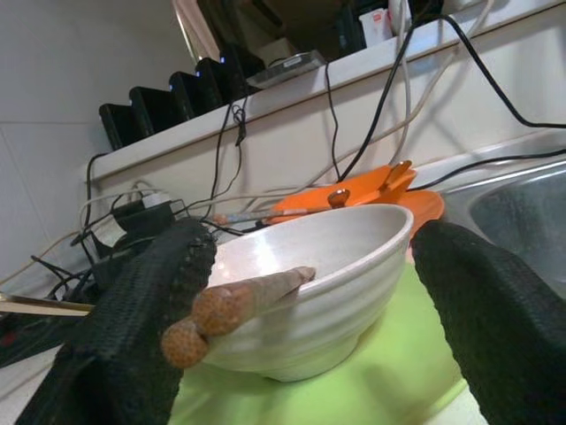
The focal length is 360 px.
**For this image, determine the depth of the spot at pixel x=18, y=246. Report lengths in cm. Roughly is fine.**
57 cm

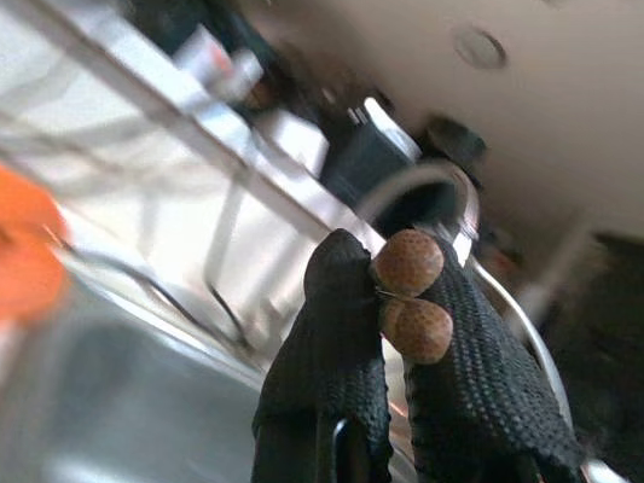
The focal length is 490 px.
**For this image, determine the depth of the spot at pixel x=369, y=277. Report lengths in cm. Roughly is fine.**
8 cm

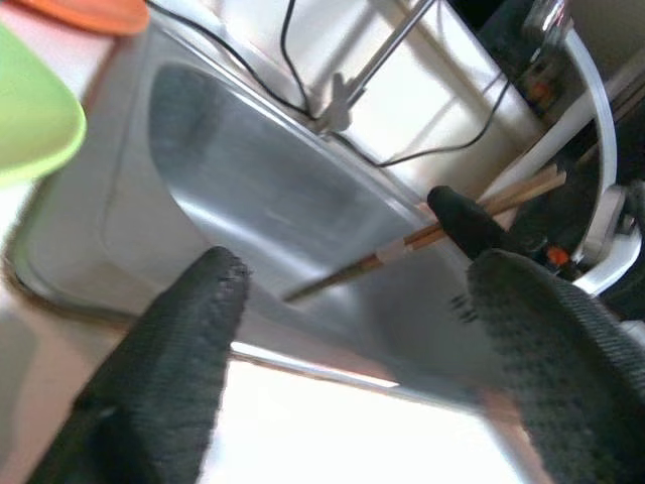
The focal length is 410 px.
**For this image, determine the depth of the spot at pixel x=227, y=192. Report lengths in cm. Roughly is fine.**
51 cm

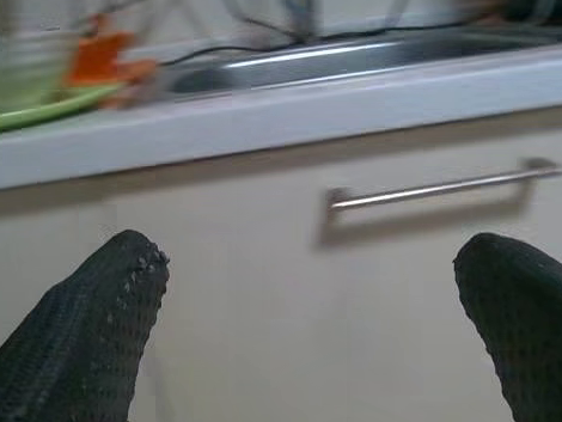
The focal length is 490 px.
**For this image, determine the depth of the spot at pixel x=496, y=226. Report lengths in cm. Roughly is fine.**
43 cm

